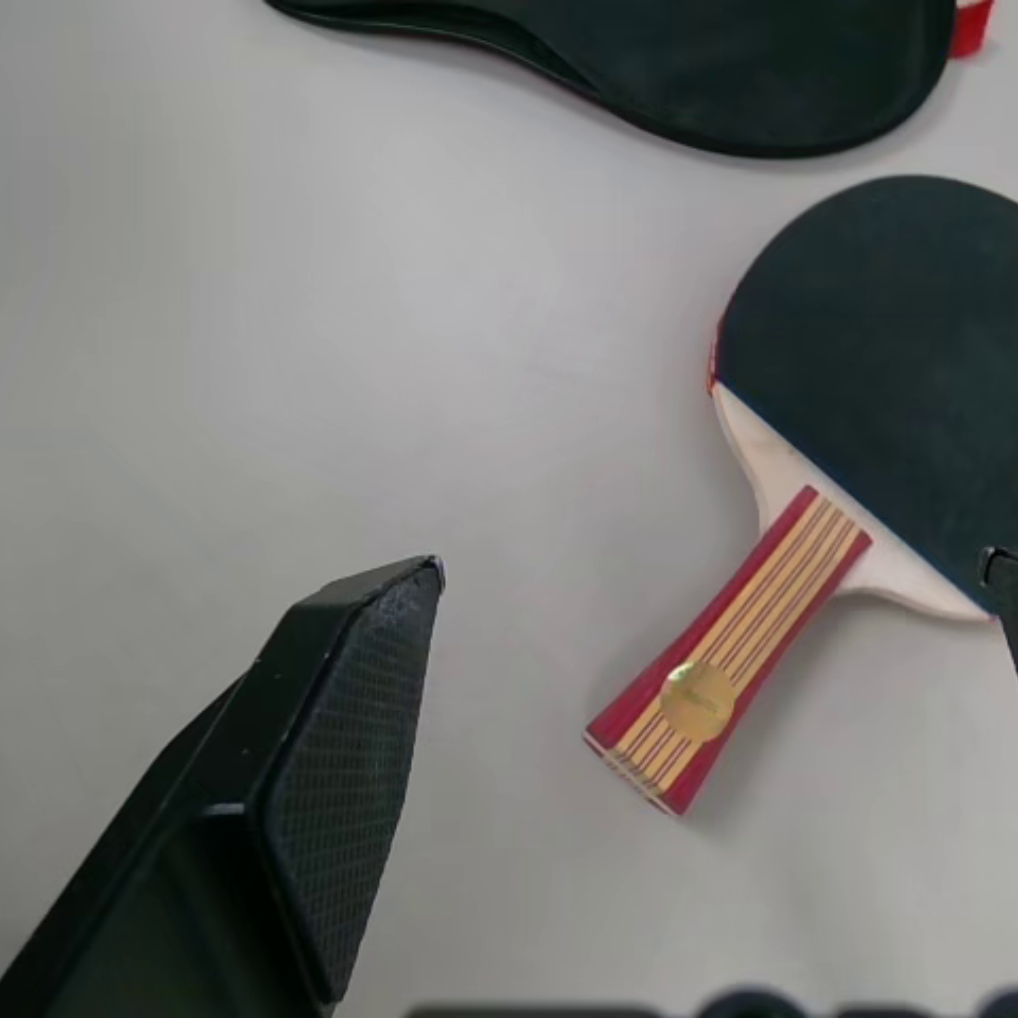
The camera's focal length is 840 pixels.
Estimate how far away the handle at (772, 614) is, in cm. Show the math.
Actual size: about 10.0 cm
Opposite edges: (627, 779), (851, 525)
Apparent size = sqrt((851 - 627)^2 + (779 - 525)^2) = 339 px
Distance from the camera = focal length * actual size / apparent size = 840 * 10.0 / 339 = 24.8 cm
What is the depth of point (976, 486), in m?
0.272
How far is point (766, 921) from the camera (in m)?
0.223
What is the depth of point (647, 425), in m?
0.266
